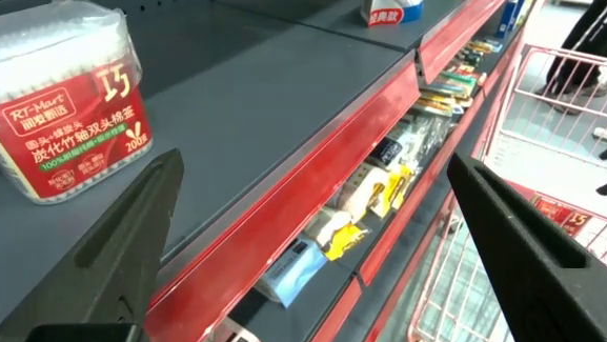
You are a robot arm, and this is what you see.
1. what depth is pixel (182, 339) at
No need to be exact. Say it as you would aloud.
Seventeen centimetres
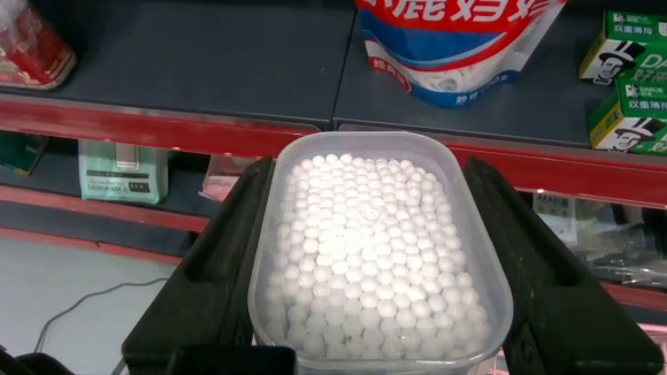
2. what depth is pixel (498, 112) at
No need to be exact. Say it as you would aloud.
Twenty-nine centimetres
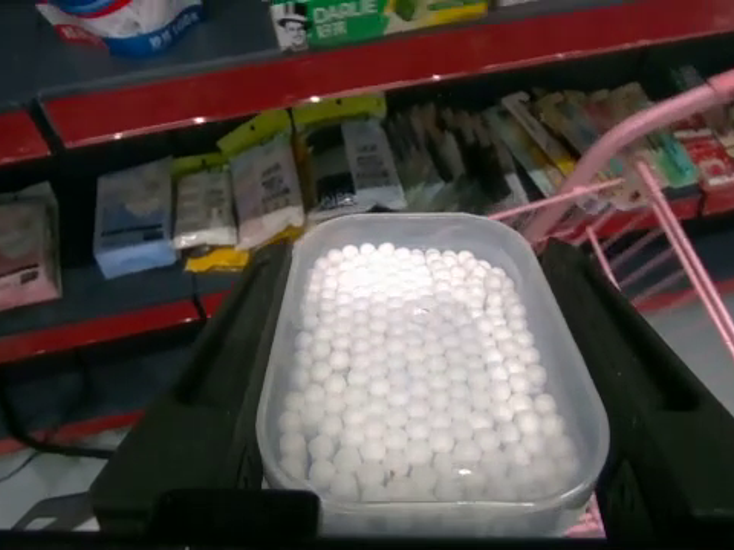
3. what depth is pixel (724, 226) at
No need to be exact. Say it as you would aloud.
One hundred twenty-six centimetres
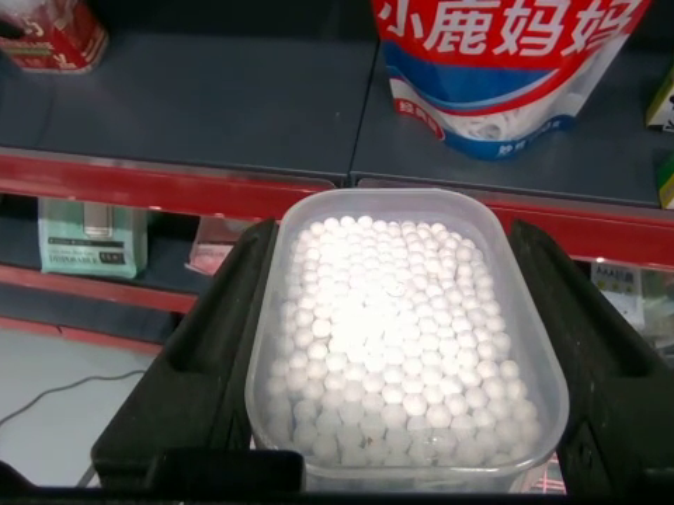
4. what depth is pixel (38, 369) at
No need to be exact. Say it as you would aloud.
One hundred thirty centimetres
